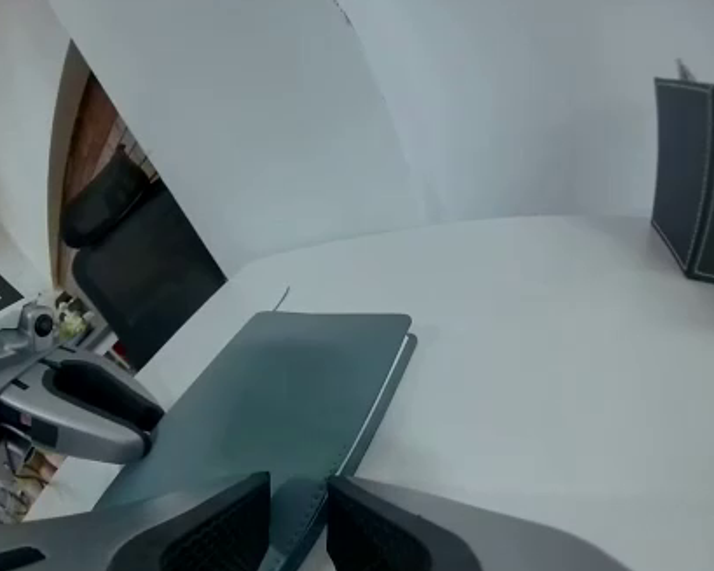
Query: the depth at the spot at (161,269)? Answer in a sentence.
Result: The spot at (161,269) sits 58.6 cm from the camera.
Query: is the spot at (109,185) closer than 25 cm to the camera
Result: no
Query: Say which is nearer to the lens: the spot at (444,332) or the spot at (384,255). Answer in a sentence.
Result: Of the spot at (384,255) and the spot at (444,332), the one nearer the lens is the spot at (444,332).
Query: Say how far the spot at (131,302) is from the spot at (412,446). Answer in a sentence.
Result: The real-world distance between the spot at (131,302) and the spot at (412,446) is approximately 82.4 cm.
